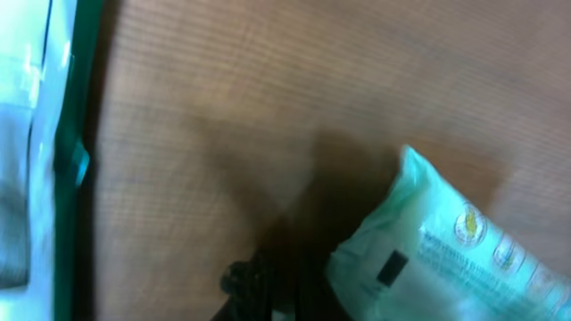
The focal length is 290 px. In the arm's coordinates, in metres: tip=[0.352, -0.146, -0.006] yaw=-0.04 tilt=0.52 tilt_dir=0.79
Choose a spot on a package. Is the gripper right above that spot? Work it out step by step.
Package: pixel (429, 266)
Going straight down, the gripper lands at: (274, 253)
Gap right in the image: about 0.044 m
Gap up in the image: about 0.000 m
Image right, in the arm's axes = (cos(yaw), sin(yaw)) = (cos(-0.04), sin(-0.04)) = (0.999, -0.040)
Image up, in the arm's axes = (-sin(yaw), cos(yaw)) = (0.040, 0.999)
Move = gap right * image right + gap up * image up = 0.044 * (0.999, -0.040) + 0.000 * (0.040, 0.999) = (0.044, -0.002) m
New position = tip + move = (0.352, -0.146) + (0.044, -0.002) = (0.396, -0.148) m
Distance to move = sqrt(0.044^2 + (-0.002)^2) = 0.044 m
Lined up (within 0.02 m)? 0.044 >= 0.02, so no
